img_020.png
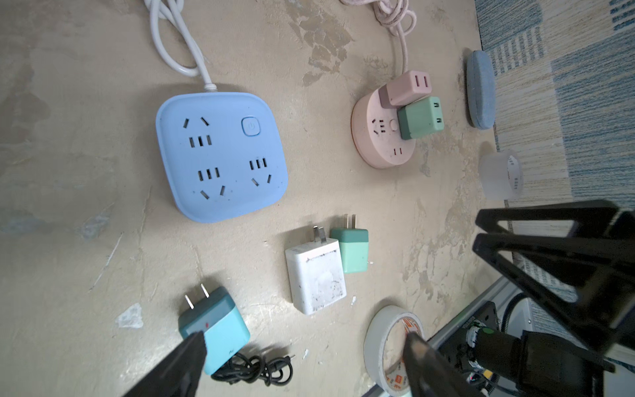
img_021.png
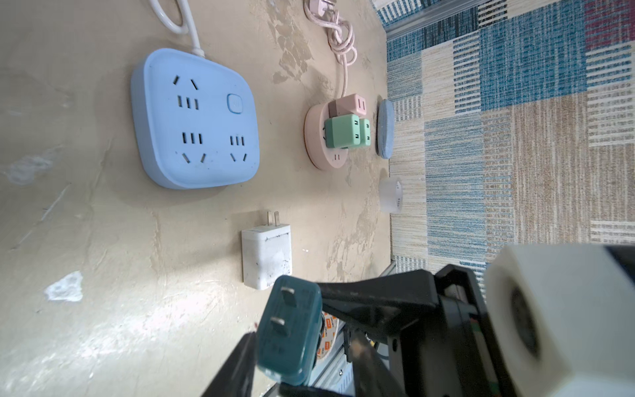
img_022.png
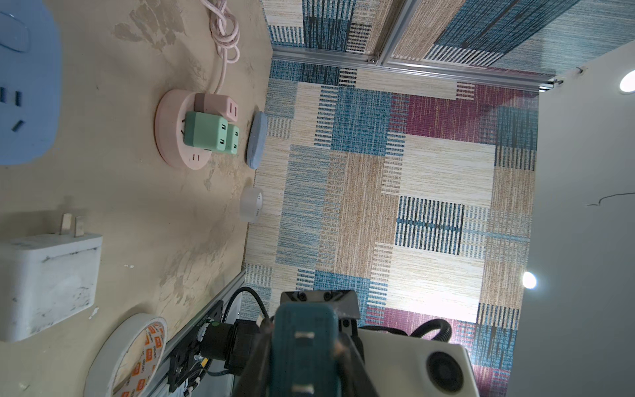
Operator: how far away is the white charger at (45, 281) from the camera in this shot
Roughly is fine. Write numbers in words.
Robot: Fifteen centimetres
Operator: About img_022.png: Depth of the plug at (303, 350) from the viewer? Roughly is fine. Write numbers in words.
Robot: Eight centimetres
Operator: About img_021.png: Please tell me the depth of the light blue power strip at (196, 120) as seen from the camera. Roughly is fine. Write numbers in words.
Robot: Seventeen centimetres
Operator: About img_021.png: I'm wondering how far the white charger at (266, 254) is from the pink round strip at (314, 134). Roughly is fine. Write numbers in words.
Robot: Eighteen centimetres
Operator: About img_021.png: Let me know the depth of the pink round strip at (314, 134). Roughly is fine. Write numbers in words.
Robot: Thirty-three centimetres
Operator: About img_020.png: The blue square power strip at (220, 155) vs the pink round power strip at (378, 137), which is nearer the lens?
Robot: The blue square power strip
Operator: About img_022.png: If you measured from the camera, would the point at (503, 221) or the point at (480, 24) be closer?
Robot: The point at (480, 24)
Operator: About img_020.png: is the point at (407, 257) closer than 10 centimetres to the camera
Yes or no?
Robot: No
